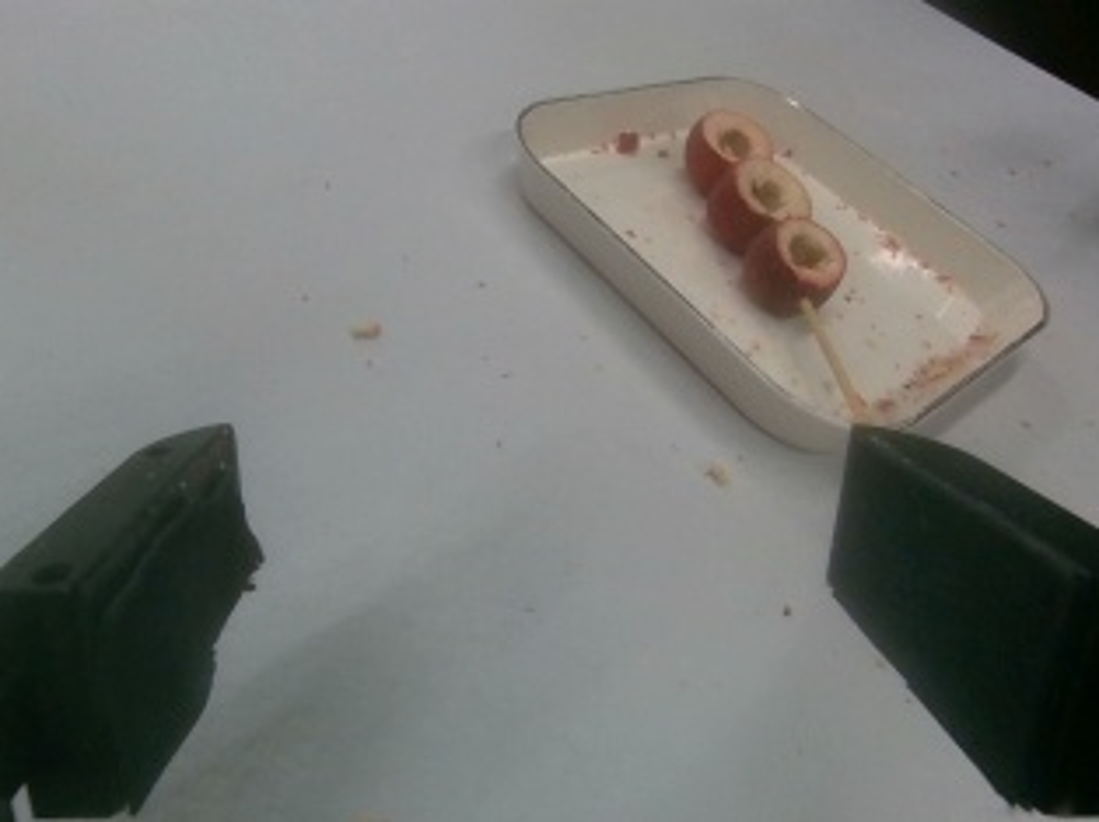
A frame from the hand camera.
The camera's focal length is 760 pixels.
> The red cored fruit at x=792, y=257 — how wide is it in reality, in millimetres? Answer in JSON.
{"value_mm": 29}
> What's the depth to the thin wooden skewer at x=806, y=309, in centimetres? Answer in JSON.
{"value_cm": 21.9}
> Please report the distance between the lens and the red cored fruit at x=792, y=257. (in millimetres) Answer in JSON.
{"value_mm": 232}
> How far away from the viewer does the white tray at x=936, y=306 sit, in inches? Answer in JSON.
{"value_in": 10.3}
